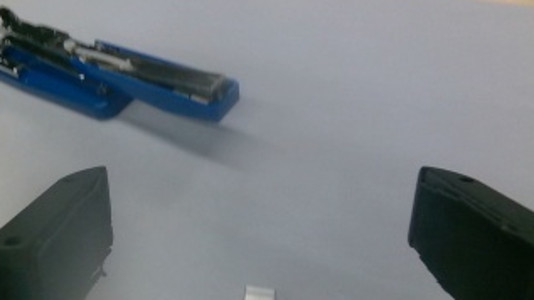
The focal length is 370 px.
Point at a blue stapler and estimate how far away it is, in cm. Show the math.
Position in the image: (91, 78)
Endpoints: (94, 114), (116, 45)
Size in the image = √((116 - 94)² + (114 - 45)²) = 72 px
True size ≈ 4.6 cm
Depth = focal length × true size / size in the image = 370 × 4.6 / 72 = 23.6 cm
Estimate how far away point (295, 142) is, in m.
0.208
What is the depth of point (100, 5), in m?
0.343
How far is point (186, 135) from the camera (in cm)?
22.0
